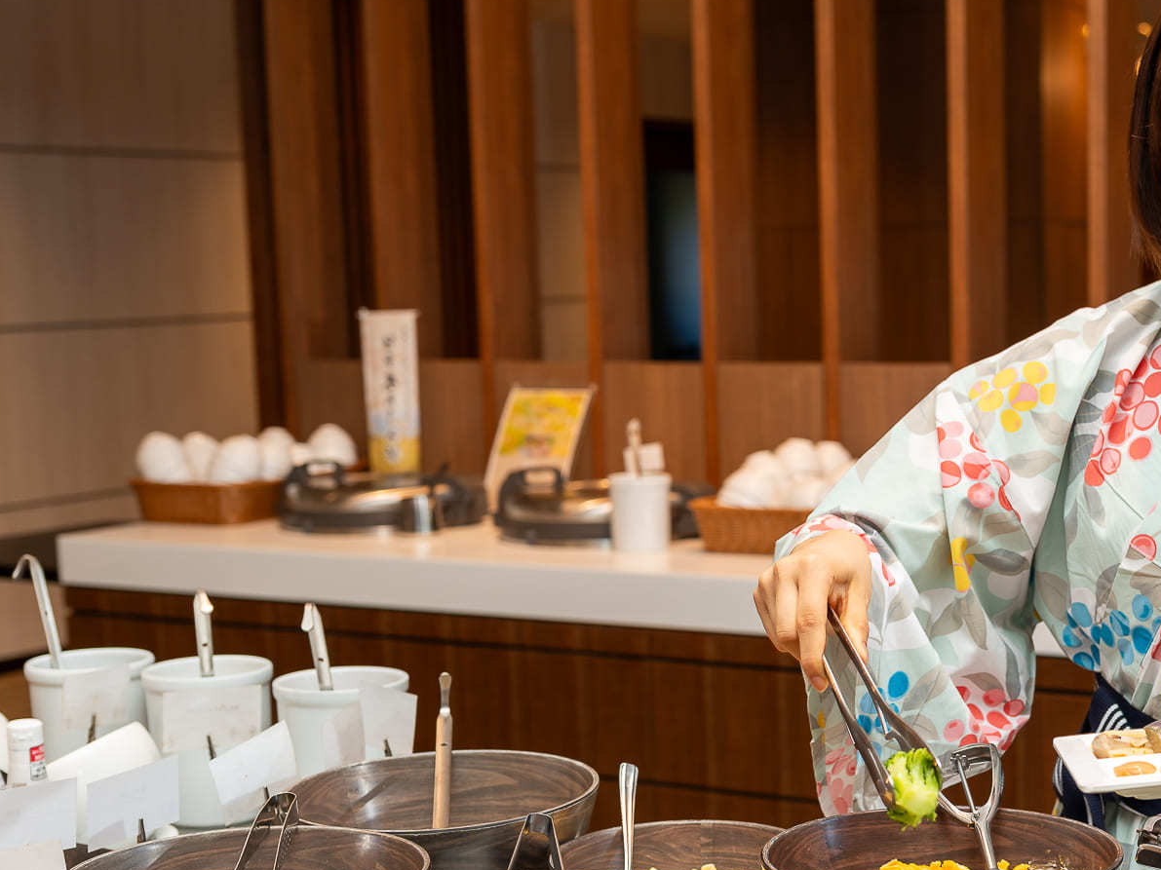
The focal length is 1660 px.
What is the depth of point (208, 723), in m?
1.667
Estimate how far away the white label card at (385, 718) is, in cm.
161.6
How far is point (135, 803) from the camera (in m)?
1.414
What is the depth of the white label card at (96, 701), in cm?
175.1
